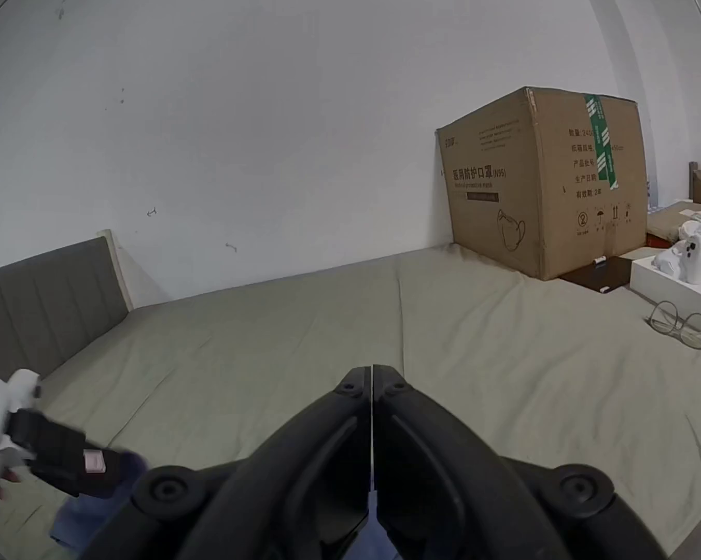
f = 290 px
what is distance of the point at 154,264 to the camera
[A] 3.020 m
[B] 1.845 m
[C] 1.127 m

[C] 1.127 m

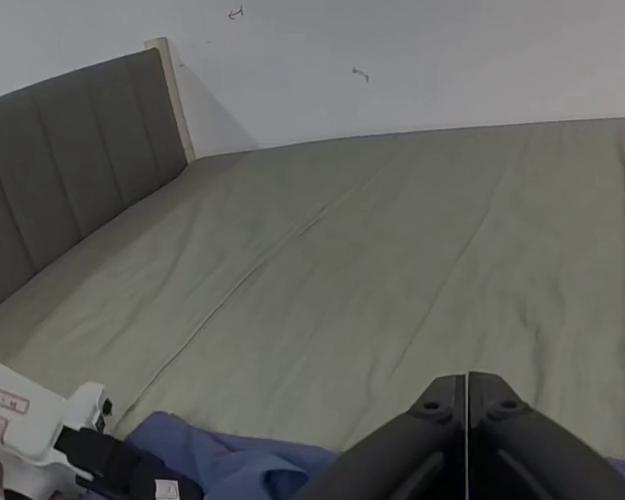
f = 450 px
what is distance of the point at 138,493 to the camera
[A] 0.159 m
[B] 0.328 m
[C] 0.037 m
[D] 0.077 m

[B] 0.328 m

